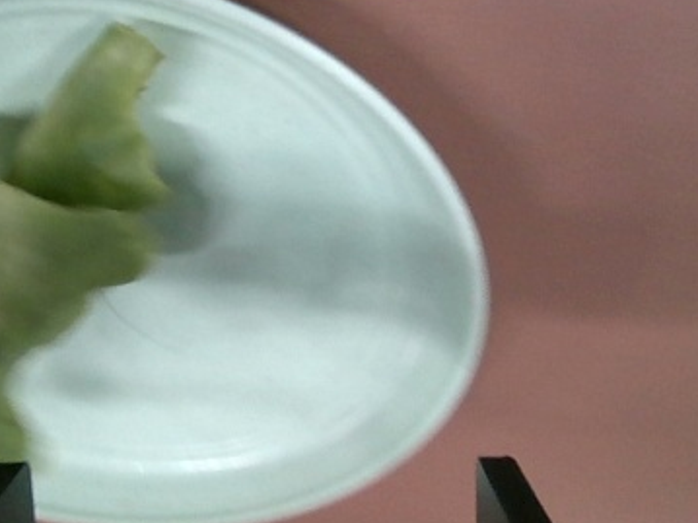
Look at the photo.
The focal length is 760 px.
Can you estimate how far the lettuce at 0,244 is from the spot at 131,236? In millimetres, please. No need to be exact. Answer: 31 millimetres
